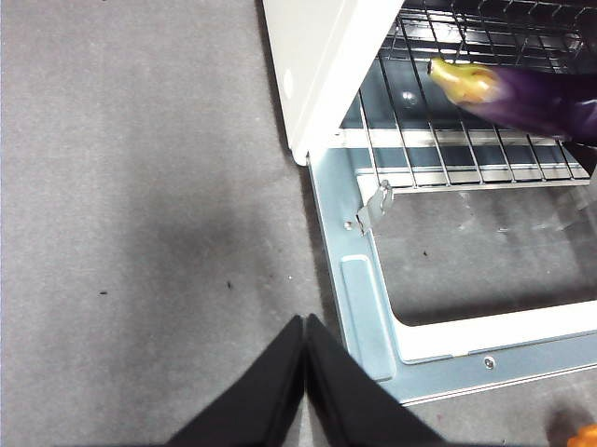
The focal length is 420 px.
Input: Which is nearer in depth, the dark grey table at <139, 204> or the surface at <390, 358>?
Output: The surface at <390, 358>
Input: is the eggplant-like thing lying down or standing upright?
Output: it's lying on its side on the wire rack.
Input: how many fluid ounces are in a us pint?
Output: 16 fluid ounces
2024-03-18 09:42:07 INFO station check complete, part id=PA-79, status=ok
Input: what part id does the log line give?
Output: PA-79
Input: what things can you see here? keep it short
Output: a toy eggplant, wire rack, metal frame, white panel, grey surface, black gripper, something orange
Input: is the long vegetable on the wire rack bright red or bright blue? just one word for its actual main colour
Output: purple
